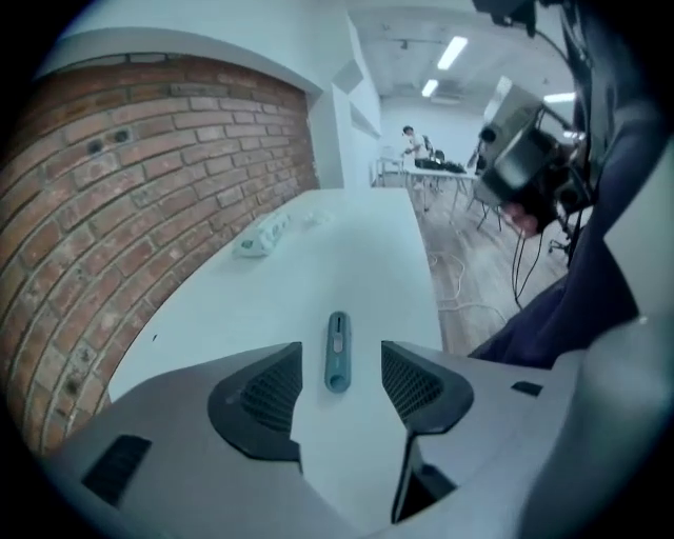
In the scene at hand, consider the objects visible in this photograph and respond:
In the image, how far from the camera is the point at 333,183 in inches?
42.44

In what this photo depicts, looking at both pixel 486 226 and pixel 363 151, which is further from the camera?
pixel 363 151

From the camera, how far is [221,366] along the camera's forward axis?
4.9 cm

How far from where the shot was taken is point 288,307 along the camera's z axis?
0.811ft

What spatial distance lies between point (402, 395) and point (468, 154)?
5.410m

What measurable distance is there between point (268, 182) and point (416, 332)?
30.37 inches

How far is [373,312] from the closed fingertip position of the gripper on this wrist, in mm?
122

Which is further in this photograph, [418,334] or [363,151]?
[363,151]

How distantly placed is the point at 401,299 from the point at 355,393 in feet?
0.485

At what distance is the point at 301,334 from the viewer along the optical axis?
209 mm

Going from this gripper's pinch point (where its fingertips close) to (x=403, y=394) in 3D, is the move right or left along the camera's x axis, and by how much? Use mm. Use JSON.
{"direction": "right", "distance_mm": 24}

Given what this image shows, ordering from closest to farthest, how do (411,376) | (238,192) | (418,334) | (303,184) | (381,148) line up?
(411,376) < (418,334) < (238,192) < (303,184) < (381,148)

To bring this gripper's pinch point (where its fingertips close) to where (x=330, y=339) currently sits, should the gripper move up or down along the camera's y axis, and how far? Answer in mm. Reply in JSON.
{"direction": "down", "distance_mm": 35}

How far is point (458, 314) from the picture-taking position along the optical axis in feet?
3.227

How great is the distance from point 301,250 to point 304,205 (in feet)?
1.248

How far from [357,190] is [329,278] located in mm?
675

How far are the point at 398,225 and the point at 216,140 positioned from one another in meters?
0.646

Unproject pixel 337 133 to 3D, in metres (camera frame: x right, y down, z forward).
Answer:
(-0.014, -0.871, 0.849)

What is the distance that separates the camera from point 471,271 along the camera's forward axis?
50.21 inches

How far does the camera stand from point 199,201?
1.200ft

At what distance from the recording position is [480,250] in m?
1.493

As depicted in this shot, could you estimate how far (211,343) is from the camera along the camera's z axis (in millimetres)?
200

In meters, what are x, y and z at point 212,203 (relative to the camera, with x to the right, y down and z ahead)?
(-0.406, -0.204, 0.407)

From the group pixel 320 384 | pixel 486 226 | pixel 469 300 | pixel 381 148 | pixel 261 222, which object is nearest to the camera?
pixel 320 384

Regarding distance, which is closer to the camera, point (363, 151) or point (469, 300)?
point (469, 300)

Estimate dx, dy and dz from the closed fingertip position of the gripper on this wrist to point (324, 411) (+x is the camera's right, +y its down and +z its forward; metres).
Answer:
(-0.023, 0.097, 0.023)

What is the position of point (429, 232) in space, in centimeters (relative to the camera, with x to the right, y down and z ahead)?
(116.2, -46.2, 188.8)
